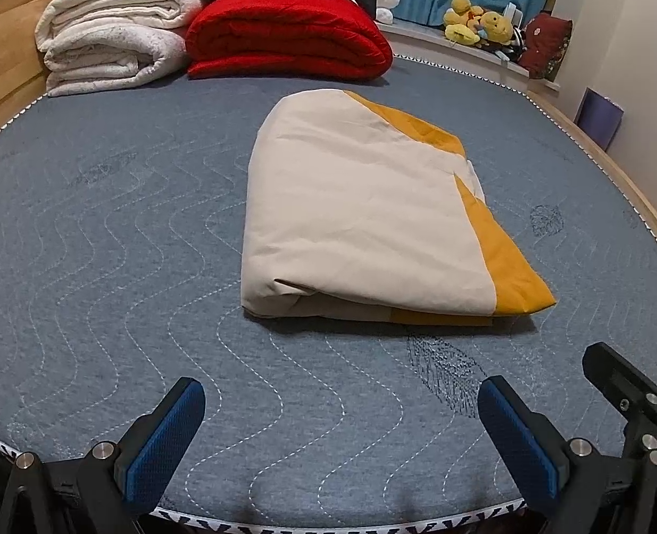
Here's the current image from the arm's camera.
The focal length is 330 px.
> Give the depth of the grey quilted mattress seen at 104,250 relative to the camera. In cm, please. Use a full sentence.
The grey quilted mattress seen at 104,250 is at a depth of 32.7 cm.
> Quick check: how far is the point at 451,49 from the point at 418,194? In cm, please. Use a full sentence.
A string stretched from the point at 451,49 to the point at 418,194 would measure 121.0 cm.
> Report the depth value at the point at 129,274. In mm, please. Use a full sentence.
Relative to the camera, the point at 129,274 sits at a depth of 312 mm.
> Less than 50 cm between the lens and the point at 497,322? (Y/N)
Y
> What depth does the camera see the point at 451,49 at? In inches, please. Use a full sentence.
The depth of the point at 451,49 is 43.3 in.
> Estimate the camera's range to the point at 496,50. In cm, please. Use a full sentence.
The range from the camera to the point at 496,50 is 112.4 cm.
